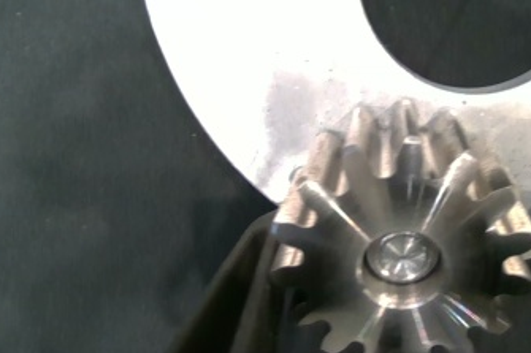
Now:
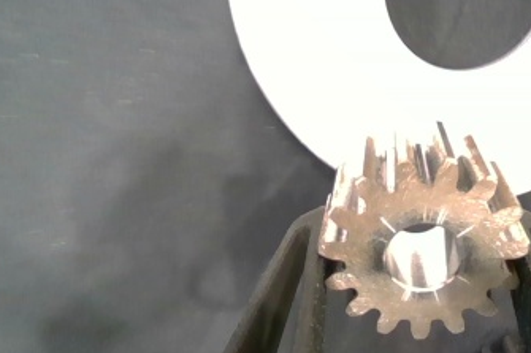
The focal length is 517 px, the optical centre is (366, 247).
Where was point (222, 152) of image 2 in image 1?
[130, 163]
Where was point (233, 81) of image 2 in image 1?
[143, 69]
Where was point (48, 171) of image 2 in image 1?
out of view
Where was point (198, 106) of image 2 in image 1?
[96, 100]
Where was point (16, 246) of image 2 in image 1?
out of view
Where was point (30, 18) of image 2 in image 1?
out of view
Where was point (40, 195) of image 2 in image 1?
out of view
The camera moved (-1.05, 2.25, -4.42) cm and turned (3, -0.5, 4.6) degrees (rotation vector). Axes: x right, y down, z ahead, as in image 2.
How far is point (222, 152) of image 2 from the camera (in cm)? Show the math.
Same point in image 1: (130, 163)
Lens distortion: small
With the camera's turn undone = (130, 163) rotated by (-3, 0.5, -4.6) degrees = (132, 210)
Shift in x = 132 − 222 = -90 px
Pixels from centre = 132 − 366 = -234 px
Depth = (focal length × move right − pixels from centre × move ahead) / shift = (517 × (-1.05) − (-234) × (-4.42)) / (-90) = (-542.85 − 1034.28) / (-90) = -1577.13 / (-90) = 17.5 cm
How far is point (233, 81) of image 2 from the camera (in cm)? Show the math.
Same point in image 1: (143, 69)
Lens distortion: small
With the camera's turn undone = (143, 69) rotated by (-3, 0.5, -4.6) degrees = (140, 117)
Shift in x = 140 − 233 = -93 px
Pixels from centre = 140 − 366 = -226 px
Depth = (focal length × move right − pixels from centre × move ahead) / shift = (517 × (-1.05) − (-226) × (-4.42)) / (-93) = (-542.85 − 998.92) / (-93) = -1541.77 / (-93) = 16.6 cm
